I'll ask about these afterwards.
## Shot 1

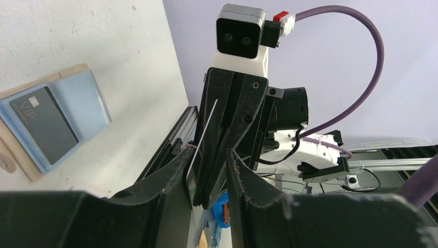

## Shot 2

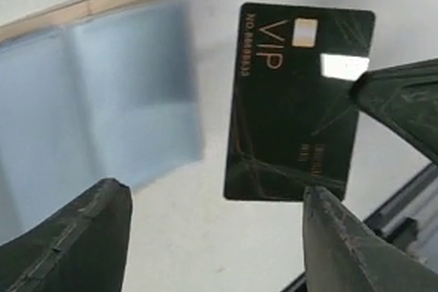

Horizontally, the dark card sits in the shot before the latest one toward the left.
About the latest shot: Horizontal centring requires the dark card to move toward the left.
